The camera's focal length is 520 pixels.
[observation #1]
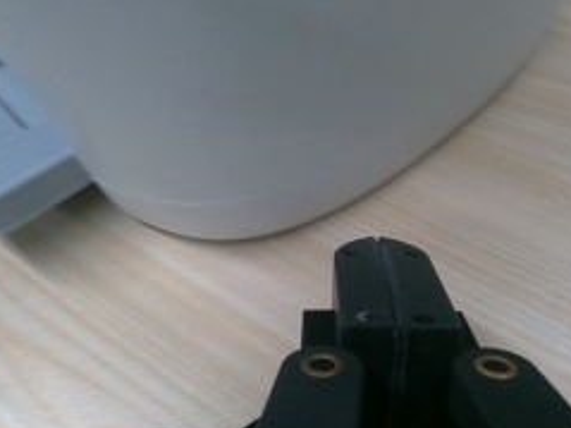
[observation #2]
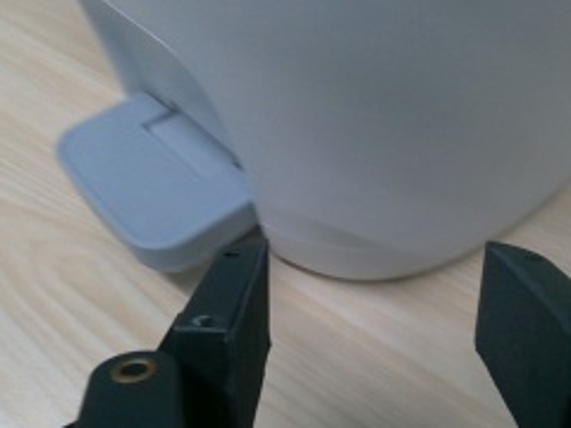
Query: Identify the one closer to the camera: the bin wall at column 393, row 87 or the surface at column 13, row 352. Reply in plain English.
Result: Of the bin wall at column 393, row 87 and the surface at column 13, row 352, the one in front from the camera's view is the bin wall at column 393, row 87.
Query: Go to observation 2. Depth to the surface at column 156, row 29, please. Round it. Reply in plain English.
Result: The depth of the surface at column 156, row 29 is 0.11 metres.
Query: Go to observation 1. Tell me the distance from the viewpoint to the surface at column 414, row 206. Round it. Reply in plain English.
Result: The camera is separated from the surface at column 414, row 206 by 0.14 metres.
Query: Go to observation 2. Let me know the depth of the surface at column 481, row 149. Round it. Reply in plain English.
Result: From the lens, the surface at column 481, row 149 is about 0.12 metres away.
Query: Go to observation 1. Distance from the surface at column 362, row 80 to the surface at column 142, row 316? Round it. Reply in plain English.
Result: A string stretched from the surface at column 142, row 316 to the surface at column 362, row 80 would measure 0.08 metres.
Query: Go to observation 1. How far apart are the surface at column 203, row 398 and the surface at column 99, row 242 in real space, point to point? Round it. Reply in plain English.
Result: The surface at column 99, row 242 lies at a distance from the surface at column 203, row 398 of about 0.06 metres.
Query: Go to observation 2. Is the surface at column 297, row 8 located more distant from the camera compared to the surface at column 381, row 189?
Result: No.
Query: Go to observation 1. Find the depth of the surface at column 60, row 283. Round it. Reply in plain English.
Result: The surface at column 60, row 283 sits 0.14 metres from the camera.
